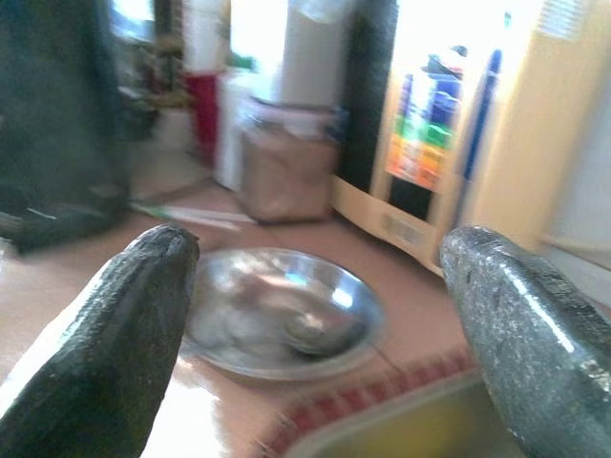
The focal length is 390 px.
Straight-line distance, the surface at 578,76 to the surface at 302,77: 28 cm.
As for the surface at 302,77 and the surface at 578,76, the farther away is the surface at 302,77.
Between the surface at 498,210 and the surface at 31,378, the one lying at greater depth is the surface at 498,210.
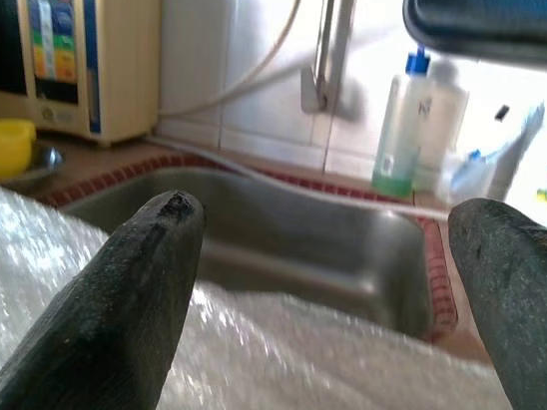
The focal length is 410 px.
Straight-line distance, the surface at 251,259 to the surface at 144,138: 28 cm.
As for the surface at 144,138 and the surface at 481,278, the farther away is the surface at 144,138.
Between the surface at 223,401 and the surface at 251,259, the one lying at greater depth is the surface at 251,259.
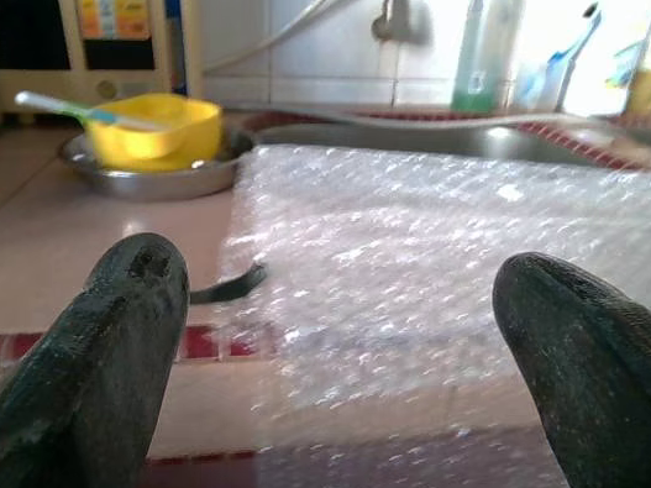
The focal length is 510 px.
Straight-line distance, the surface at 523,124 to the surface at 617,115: 19 cm.
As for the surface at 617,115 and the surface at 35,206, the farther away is the surface at 617,115.
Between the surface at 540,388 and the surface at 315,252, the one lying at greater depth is the surface at 315,252.
